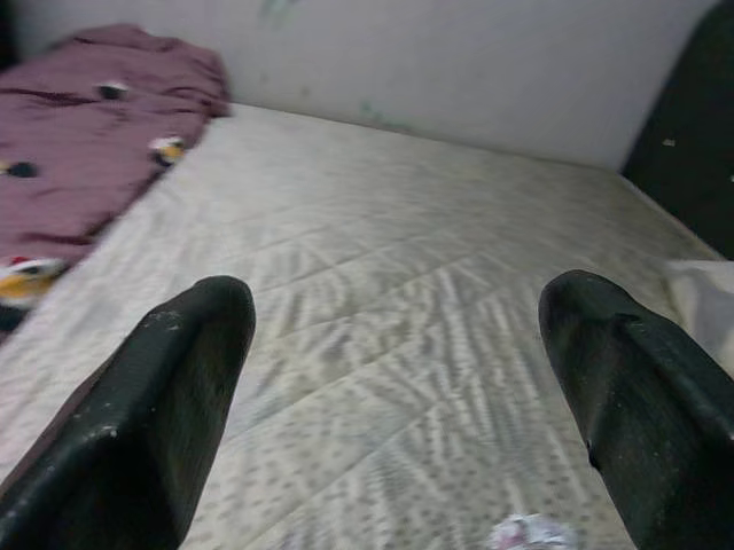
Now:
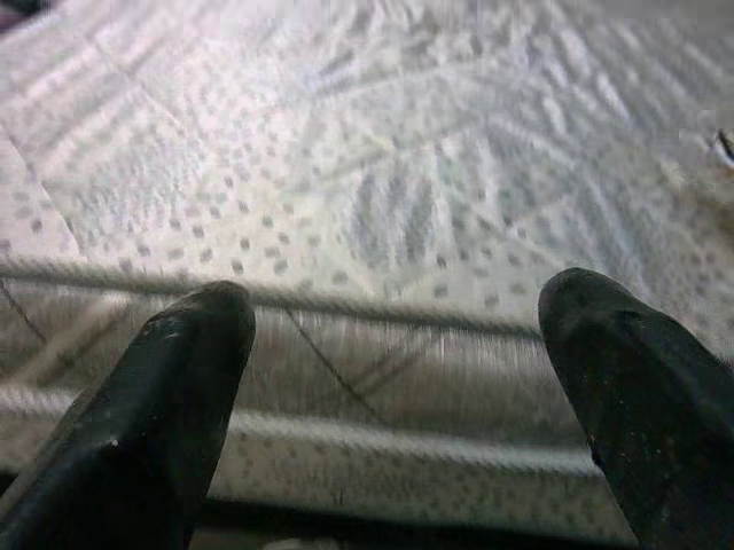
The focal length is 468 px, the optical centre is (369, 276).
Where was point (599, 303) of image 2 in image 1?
on the gripper
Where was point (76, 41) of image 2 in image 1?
[49, 361]
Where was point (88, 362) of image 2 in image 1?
out of view
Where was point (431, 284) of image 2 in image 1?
out of view
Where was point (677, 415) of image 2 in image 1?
on the gripper
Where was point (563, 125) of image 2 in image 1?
[441, 447]
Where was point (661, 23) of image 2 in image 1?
[529, 295]
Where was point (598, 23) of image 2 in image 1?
[481, 299]
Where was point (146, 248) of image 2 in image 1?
out of view
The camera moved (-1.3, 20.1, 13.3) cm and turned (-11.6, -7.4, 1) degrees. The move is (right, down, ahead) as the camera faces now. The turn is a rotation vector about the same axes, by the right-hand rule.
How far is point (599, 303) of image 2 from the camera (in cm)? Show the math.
Match in image 1: it moves with the camera, so can't triangulate
Depth by eye: about 8.2 cm
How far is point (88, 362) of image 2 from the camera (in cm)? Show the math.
Match in image 1: out of view, so can't triangulate
Depth by eye: about 23.5 cm
